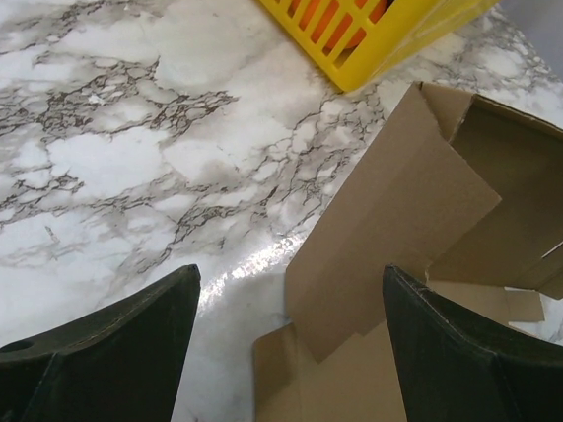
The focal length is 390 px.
To move the box at (x=464, y=168) away from the middle of the image, do I slide it right or left?
A) right
B) left
A) right
After a left-right mirror of this image, would the part of the box at (x=464, y=168) sit in the right or left half?
A) right
B) left
B) left
